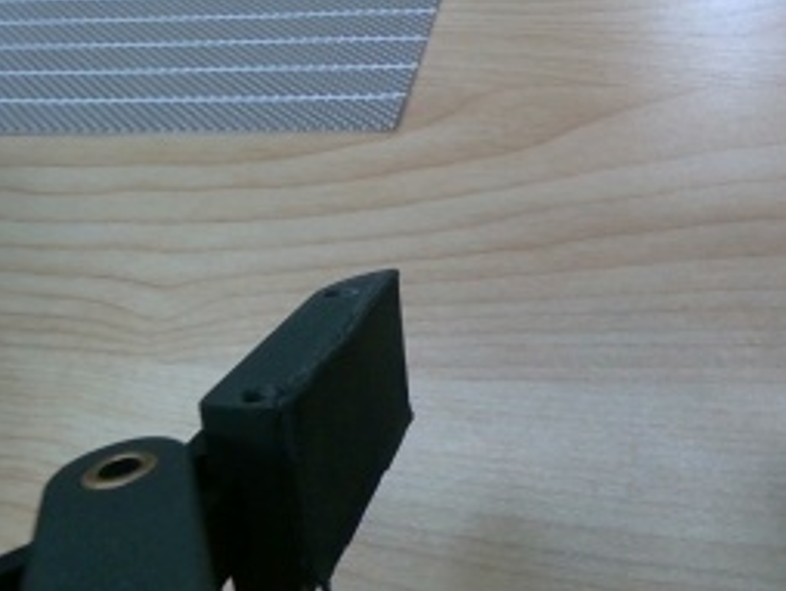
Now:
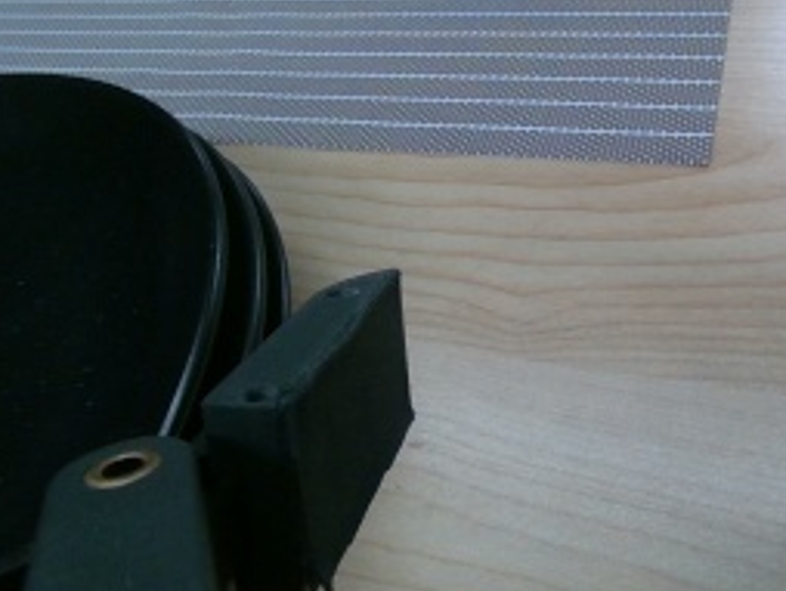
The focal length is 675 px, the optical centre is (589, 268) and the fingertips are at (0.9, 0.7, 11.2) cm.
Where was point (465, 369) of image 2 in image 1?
[86, 379]
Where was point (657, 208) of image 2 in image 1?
[333, 180]
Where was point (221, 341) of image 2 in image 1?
out of view
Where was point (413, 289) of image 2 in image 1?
[45, 291]
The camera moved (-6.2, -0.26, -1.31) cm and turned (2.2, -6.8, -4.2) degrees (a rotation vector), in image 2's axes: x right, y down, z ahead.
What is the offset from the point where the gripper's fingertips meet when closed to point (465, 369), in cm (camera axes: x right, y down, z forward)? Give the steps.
Same point in image 1: (86, 379)
Lens distortion: small
Corrected for the turn = (86, 379) rotated by (-2.2, 6.8, 4.2) degrees = (192, 364)
Disparity in x = 192 - 465 = -273 px
Pixels from centre = 192 - 589 = -397 px
Depth = (focal length · move right - pixels from centre · move ahead) / disparity = (675 · (-6.2) - (-397) · (-1.31)) / (-273) = (-4185 - 520.07) / (-273) = -4705.07 / (-273) = 17.2 cm
Right of the camera = (x - centre x) · depth / focal length = (465 - 589) · 17.2 / 675 = -3.2 cm
Down from the camera = (y - centre y) · depth / focal length = (369 - 268) · 17.2 / 675 = 2.6 cm
From the fingertips = (right, down, depth) - fingertips = (-3.2, 2.6, 17.2) - (0.9, 0.7, 11.2) = (-4.1, 1.9, 6.0) cm
Between the fingers? no
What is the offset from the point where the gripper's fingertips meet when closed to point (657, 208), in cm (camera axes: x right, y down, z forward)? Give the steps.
Same point in image 1: (333, 180)
Lens distortion: small
Corrected for the turn = (333, 180) rotated by (-2.2, 6.8, 4.2) degrees = (428, 194)
Disparity in x = 428 - 657 = -229 px
Pixels from centre = 428 - 589 = -161 px
Depth = (focal length · move right - pixels from centre · move ahead) / disparity = (675 · (-6.2) - (-161) · (-1.31)) / (-229) = (-4185 - 210.91) / (-229) = -4395.91 / (-229) = 19.2 cm
Right of the camera = (x - centre x) · depth / focal length = (657 - 589) · 19.2 / 675 = 1.9 cm
Down from the camera = (y - centre y) · depth / focal length = (208 - 268) · 19.2 / 675 = -1.7 cm
From the fingertips = (right, down, depth) - fingertips = (1.9, -1.7, 19.2) - (0.9, 0.7, 11.2) = (1.0, -2.4, 8.0) cm
Between the fingers? no
